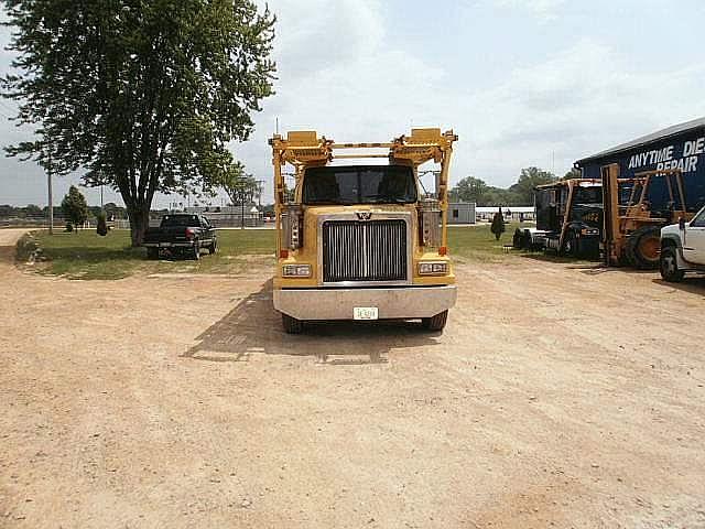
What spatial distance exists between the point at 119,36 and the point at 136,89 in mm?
2105

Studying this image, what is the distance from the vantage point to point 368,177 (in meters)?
9.11

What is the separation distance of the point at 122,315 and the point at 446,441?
755cm

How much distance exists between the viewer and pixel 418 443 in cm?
462

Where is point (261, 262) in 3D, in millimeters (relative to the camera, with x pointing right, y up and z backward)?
(-3272, 59, -21844)

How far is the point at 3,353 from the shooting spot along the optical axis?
763 centimetres

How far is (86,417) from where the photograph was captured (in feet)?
17.2

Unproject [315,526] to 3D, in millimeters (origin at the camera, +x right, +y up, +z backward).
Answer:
(-209, -1484, -3441)

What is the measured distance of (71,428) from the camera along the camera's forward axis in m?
4.97

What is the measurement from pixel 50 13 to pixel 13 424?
2463 centimetres

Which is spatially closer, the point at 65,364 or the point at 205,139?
the point at 65,364

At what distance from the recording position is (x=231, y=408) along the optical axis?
550cm

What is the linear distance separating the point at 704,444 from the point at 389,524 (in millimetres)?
2655

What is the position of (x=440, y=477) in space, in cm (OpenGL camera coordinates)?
(58, -142, -405)

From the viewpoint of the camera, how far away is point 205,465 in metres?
4.24

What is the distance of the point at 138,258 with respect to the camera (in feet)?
78.3

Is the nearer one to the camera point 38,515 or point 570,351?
point 38,515

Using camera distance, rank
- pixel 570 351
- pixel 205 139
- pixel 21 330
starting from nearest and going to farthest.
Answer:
1. pixel 570 351
2. pixel 21 330
3. pixel 205 139

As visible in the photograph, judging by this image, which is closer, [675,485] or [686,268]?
[675,485]

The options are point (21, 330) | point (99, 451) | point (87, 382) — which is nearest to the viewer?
point (99, 451)

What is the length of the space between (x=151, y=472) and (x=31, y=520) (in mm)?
802

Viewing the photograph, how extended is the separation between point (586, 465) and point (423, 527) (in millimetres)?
1463

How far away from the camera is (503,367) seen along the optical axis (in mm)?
6895
